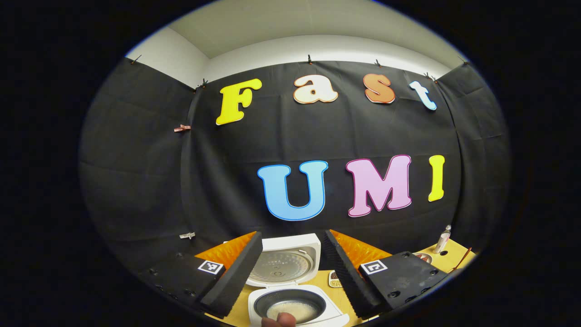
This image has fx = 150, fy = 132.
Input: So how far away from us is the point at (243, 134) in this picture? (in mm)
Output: Roughly 716 millimeters
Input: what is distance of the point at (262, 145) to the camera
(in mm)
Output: Roughly 704 millimeters
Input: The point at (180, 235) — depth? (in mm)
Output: Roughly 568 millimeters
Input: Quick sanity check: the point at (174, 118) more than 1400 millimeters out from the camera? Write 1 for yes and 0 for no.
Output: 0
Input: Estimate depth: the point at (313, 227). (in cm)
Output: Roughly 63.1 centimeters
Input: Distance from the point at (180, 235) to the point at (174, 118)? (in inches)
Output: Roughly 31.9 inches
